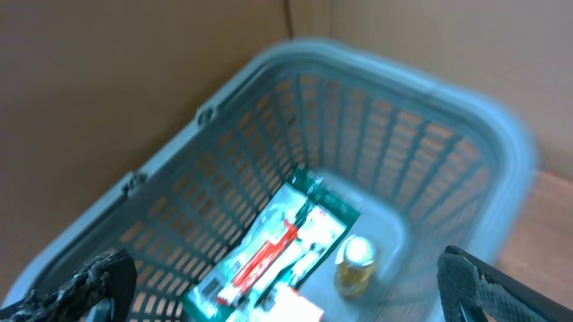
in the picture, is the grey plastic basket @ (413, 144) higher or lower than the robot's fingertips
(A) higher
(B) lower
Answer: A
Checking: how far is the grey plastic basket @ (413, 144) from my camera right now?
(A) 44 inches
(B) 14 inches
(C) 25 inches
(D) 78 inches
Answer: B
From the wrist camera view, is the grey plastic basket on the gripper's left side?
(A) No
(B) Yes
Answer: A
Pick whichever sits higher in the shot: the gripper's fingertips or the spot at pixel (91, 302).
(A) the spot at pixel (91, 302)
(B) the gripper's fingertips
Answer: B
